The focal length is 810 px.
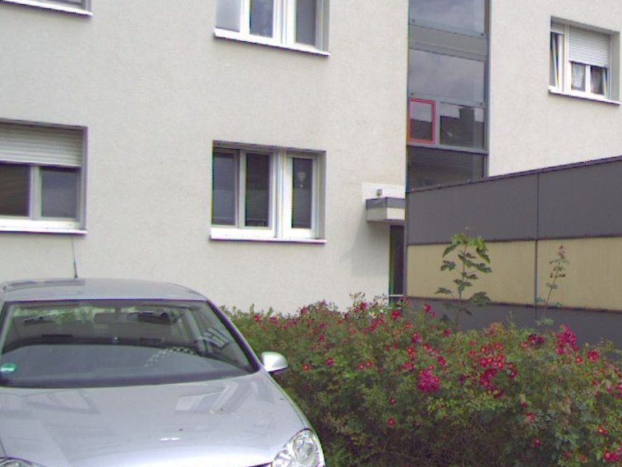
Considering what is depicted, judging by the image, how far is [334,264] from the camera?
12.6 m

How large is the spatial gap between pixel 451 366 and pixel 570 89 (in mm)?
10888

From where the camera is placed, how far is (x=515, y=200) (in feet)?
22.5

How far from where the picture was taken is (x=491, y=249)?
23.5 feet

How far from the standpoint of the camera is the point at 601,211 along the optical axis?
5.83 m

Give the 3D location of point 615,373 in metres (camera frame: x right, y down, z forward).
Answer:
(1.67, 0.74, 4.24)

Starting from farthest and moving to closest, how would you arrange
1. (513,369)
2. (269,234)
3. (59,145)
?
(269,234) → (59,145) → (513,369)

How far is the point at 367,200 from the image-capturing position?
12555mm

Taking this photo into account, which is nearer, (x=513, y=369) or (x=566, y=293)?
(x=513, y=369)

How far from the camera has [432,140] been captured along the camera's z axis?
630 inches

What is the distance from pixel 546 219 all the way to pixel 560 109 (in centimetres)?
868

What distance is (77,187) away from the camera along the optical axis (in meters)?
11.4

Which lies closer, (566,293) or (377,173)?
(566,293)

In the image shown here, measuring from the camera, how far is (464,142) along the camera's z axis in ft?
48.7

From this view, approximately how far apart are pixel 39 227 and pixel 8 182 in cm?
74

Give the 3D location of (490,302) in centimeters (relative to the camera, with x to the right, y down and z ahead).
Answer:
(162, 60, 710)

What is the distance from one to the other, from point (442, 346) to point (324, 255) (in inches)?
275

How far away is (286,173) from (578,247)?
23.2ft

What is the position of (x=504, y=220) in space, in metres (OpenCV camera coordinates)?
(1.70, -0.11, 6.94)

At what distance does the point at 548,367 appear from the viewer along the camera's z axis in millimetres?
3895

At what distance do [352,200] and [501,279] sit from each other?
5.88 m

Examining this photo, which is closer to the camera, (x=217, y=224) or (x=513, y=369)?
(x=513, y=369)

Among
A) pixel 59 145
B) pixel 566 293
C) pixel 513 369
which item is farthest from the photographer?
pixel 59 145
